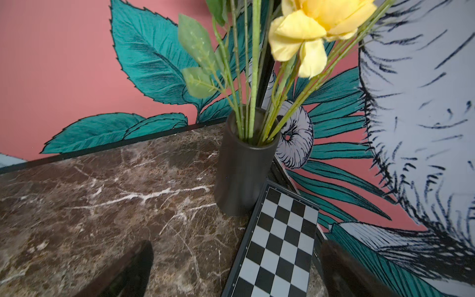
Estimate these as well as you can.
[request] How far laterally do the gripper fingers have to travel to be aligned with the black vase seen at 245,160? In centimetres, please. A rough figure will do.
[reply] Right by 1 centimetre
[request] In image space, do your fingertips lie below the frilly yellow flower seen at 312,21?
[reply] Yes
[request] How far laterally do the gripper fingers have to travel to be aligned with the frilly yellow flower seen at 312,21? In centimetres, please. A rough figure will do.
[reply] Right by 5 centimetres
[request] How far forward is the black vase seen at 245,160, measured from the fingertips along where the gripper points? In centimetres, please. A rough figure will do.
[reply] Approx. 13 centimetres
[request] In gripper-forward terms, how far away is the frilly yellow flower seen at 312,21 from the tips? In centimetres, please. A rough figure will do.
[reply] Approx. 7 centimetres
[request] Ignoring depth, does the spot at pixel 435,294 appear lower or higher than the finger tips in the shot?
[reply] Lower
